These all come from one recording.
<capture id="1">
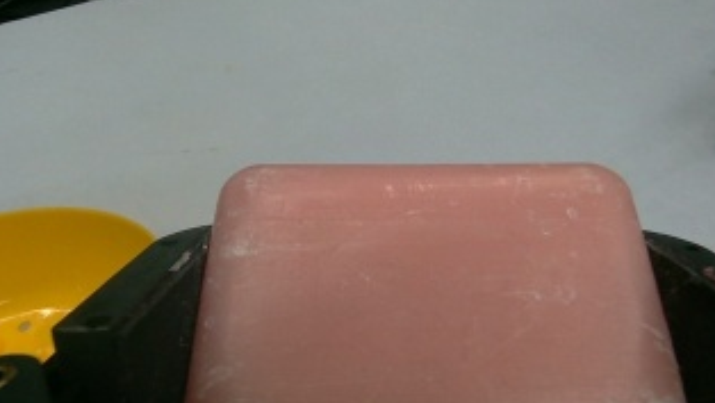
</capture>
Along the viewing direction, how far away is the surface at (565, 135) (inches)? 10.9 inches
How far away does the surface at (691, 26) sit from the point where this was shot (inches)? 14.1 inches
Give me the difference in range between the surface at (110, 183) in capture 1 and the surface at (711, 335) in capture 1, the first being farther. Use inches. 6.9 inches
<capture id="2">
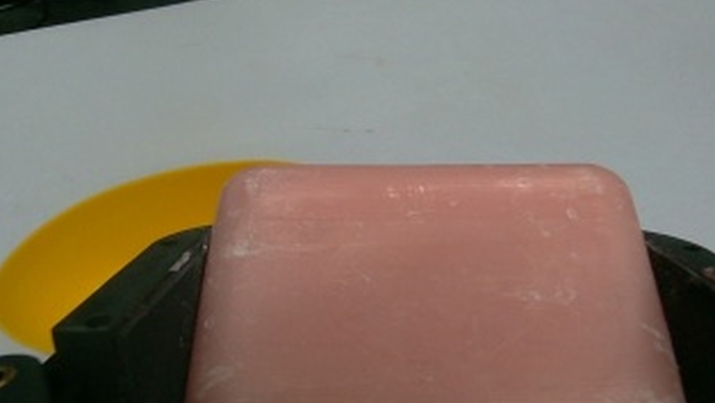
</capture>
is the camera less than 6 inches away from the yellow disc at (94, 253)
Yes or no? no
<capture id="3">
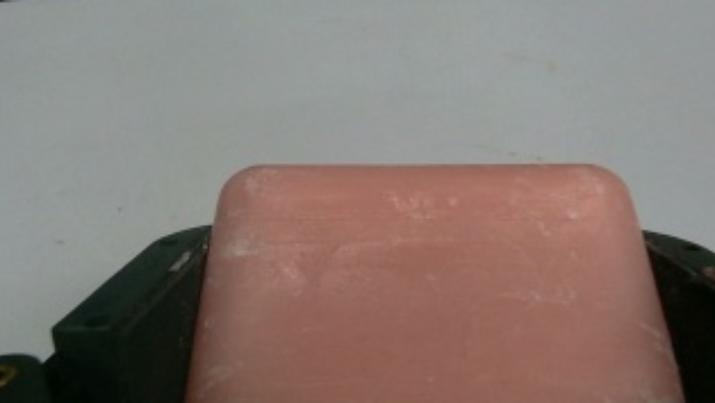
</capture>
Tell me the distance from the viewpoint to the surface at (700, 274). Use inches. 2.9 inches
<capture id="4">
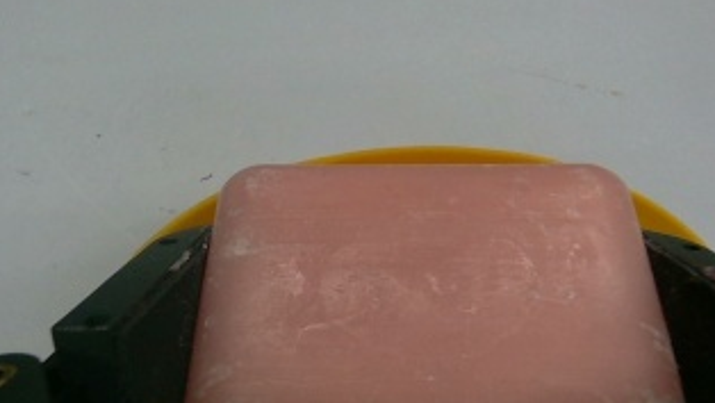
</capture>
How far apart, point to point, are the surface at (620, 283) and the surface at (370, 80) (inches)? 5.5 inches
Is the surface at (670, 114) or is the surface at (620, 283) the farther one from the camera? the surface at (670, 114)
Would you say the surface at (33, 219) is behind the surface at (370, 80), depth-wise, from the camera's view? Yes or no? no
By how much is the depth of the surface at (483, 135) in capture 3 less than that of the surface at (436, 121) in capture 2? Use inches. 1.9 inches
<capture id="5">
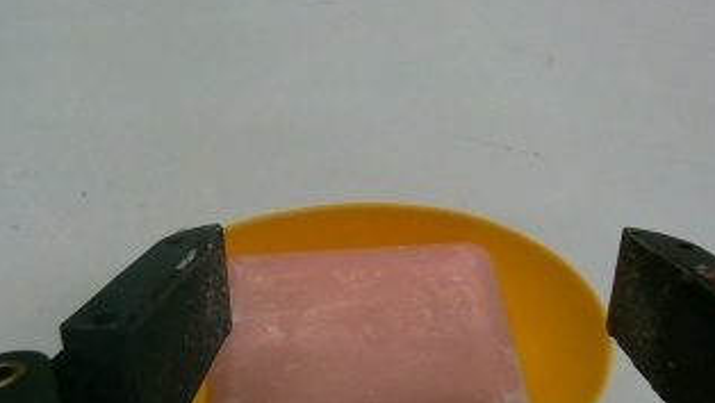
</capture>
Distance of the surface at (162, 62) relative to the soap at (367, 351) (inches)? 7.6 inches
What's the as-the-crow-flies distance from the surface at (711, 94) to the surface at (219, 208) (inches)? 10.3 inches
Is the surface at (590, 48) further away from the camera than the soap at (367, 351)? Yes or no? yes
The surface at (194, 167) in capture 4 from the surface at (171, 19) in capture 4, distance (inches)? 2.9 inches
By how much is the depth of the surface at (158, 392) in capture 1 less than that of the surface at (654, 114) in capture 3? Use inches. 7.6 inches
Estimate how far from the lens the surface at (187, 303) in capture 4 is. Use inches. 3.1 inches
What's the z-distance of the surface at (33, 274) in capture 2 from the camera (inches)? 6.8 inches
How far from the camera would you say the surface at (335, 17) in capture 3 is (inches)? 11.8 inches
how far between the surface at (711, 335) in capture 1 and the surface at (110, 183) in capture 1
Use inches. 9.8 inches
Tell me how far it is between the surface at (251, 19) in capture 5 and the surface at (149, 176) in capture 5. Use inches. 4.4 inches
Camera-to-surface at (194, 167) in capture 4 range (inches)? 6.9 inches
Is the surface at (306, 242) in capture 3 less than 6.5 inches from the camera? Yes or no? yes
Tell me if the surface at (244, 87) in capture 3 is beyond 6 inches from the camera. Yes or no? yes
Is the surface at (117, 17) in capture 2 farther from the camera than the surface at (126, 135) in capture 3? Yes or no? yes
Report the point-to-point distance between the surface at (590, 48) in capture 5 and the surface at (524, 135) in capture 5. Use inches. 3.3 inches
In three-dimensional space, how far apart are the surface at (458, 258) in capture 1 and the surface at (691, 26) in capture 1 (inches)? 15.3 inches
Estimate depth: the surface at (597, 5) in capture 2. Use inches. 15.6 inches
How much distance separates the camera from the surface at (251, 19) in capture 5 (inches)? 10.7 inches
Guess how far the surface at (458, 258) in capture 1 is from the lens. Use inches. 3.0 inches
